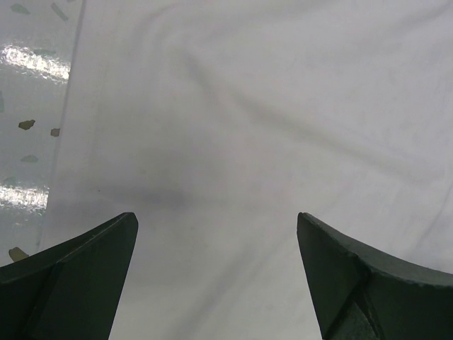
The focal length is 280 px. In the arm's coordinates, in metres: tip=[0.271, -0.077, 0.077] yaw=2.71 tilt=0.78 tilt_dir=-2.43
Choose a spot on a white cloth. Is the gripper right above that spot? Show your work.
White cloth: at (222, 118)
Going straight down, the gripper lands at: (184, 192)
Error right in the picture ≈ 0.030 m
Error up in the picture ≈ 0.056 m
Picture right, in the arm's axes = (cos(yaw), sin(yaw)) = (cos(2.71), sin(2.71)) = (-0.908, 0.418)
Picture up, in the arm's axes = (-sin(yaw), cos(yaw)) = (-0.418, -0.908)
Move = error right × picture right + error up × picture up = 0.030 × (-0.908, 0.418) + 0.056 × (-0.418, -0.908) = (-0.051, -0.038) m
New position = tip + move = (0.271, -0.077) + (-0.051, -0.038) = (0.220, -0.115) m
Distance to move = √((-0.051)² + (-0.038)²) = 0.064 m
Lined up (within 0.02 m)? 0.064 ≥ 0.02, so no
